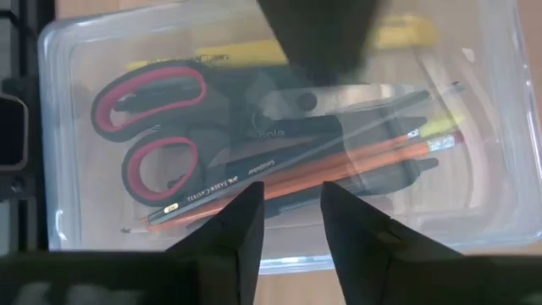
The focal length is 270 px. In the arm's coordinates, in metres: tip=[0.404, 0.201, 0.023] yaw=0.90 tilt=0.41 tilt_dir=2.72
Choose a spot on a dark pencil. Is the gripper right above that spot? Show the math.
Dark pencil: pixel (253, 173)
Where the gripper would land: (298, 188)
Error right in the picture ≈ -0.025 m
Error up in the picture ≈ 0.009 m
Picture right, in the arm's axes = (cos(yaw), sin(yaw)) = (cos(0.90), sin(0.90)) = (0.622, 0.783)
Picture up, in the arm's axes = (-sin(yaw), cos(yaw)) = (-0.783, 0.622)
Move = error right * picture right + error up * picture up = -0.025 * (0.622, 0.783) + 0.009 * (-0.783, 0.622) = (-0.023, -0.014) m
Target = tip + move = (0.404, 0.201) + (-0.023, -0.014) = (0.381, 0.187) m
Length of the move = sqrt((-0.023)^2 + (-0.014)^2) = 0.027 m
Lined up (within 0.02 m)? 0.027 >= 0.02, so no
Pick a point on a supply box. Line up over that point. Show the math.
Supply box: pixel (474, 203)
Where the gripper would land: (298, 188)
Error right in the picture ≈ 0.093 m
Error up in the picture ≈ -0.006 m
Picture right, in the arm's axes = (cos(yaw), sin(yaw)) = (cos(0.90), sin(0.90)) = (0.622, 0.783)
Picture up, in the arm's axes = (-sin(yaw), cos(yaw)) = (-0.783, 0.622)
Move = error right * picture right + error up * picture up = 0.093 * (0.622, 0.783) + (-0.006) * (-0.783, 0.622) = (0.063, 0.069) m
Target = tip + move = (0.404, 0.201) + (0.063, 0.069) = (0.467, 0.270) m
Length of the move = sqrt(0.063^2 + 0.069^2) = 0.093 m
Lined up before the move (within 0.02 m)? 0.093 >= 0.02, so no
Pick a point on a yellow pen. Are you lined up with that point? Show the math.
Yellow pen: pixel (246, 52)
Where the gripper would land: (298, 188)
Error right in the picture ≈ -0.031 m
Error up in the picture ≈ 0.080 m
Picture right, in the arm's axes = (cos(yaw), sin(yaw)) = (cos(0.90), sin(0.90)) = (0.622, 0.783)
Picture up, in the arm's axes = (-sin(yaw), cos(yaw)) = (-0.783, 0.622)
Move = error right * picture right + error up * picture up = -0.031 * (0.622, 0.783) + 0.080 * (-0.783, 0.622) = (-0.082, 0.025) m
Target = tip + move = (0.404, 0.201) + (-0.082, 0.025) = (0.322, 0.226) m
Length of the move = sqrt((-0.082)^2 + 0.025^2) = 0.086 m
Lined up (within 0.02 m)? 0.086 >= 0.02, so no
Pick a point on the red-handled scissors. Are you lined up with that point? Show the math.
Red-handled scissors: pixel (157, 127)
Where the gripper would land: (298, 188)
Error right in the picture ≈ -0.084 m
Error up in the picture ≈ 0.035 m
Picture right, in the arm's axes = (cos(yaw), sin(yaw)) = (cos(0.90), sin(0.90)) = (0.622, 0.783)
Picture up, in the arm's axes = (-sin(yaw), cos(yaw)) = (-0.783, 0.622)
Move = error right * picture right + error up * picture up = -0.084 * (0.622, 0.783) + 0.035 * (-0.783, 0.622) = (-0.080, -0.044) m
Target = tip + move = (0.404, 0.201) + (-0.080, -0.044) = (0.324, 0.157) m
Length of the move = sqrt((-0.080)^2 + (-0.044)^2) = 0.091 m
Lined up (within 0.02 m)? 0.091 >= 0.02, so no
